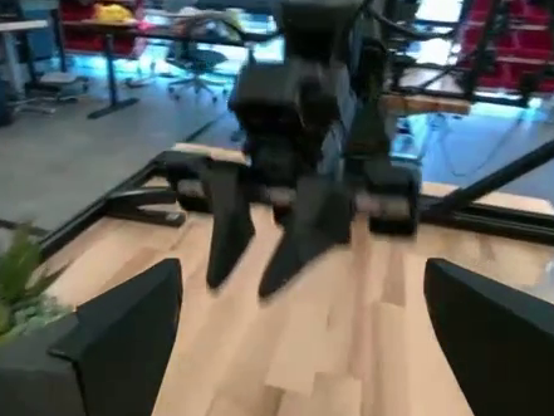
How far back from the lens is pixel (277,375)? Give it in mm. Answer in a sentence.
Relative to the camera, pixel (277,375) sits at a depth of 391 millimetres.
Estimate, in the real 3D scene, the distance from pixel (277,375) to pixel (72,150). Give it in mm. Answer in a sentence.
A straight line from pixel (277,375) to pixel (72,150) would be 3269 millimetres long.
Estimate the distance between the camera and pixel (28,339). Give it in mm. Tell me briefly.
The depth of pixel (28,339) is 63 millimetres.
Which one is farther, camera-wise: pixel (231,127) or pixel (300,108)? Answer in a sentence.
Looking at pixel (231,127) and pixel (300,108), the one further back is pixel (231,127).
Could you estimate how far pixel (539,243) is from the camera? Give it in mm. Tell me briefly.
Pixel (539,243) is at a depth of 629 millimetres.
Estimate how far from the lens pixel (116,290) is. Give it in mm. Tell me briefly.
The image puts pixel (116,290) at a depth of 83 millimetres.
